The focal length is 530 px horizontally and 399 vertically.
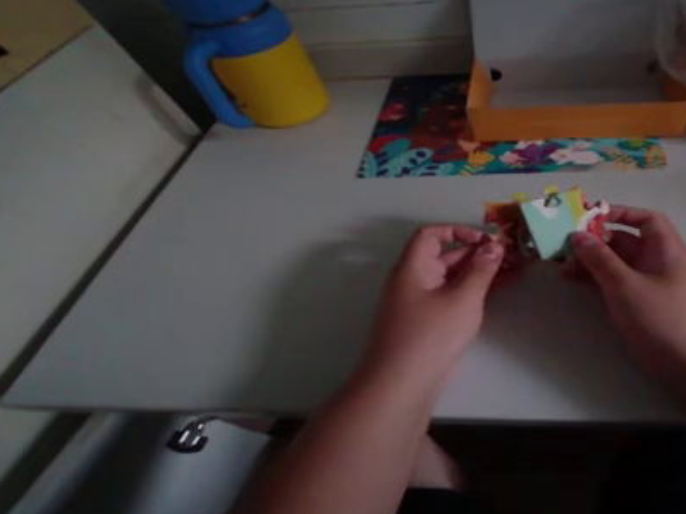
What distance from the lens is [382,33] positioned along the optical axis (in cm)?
61.4

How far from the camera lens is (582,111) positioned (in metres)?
0.477

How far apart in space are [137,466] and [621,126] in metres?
0.619

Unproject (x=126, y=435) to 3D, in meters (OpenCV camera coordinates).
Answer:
(-0.173, 0.195, 0.569)

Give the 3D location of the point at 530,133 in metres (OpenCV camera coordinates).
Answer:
(0.189, -0.166, 0.510)

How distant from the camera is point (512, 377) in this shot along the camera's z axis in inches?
15.02

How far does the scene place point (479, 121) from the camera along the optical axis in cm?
52.6

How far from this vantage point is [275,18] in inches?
20.82

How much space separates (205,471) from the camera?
676 millimetres

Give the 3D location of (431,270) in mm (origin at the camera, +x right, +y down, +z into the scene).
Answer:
(61, 14, 376)

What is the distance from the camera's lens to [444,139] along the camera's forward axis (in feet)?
1.801

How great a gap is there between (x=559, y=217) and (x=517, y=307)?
0.337 feet

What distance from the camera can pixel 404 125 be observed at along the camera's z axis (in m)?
0.584

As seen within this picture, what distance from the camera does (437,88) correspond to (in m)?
0.606
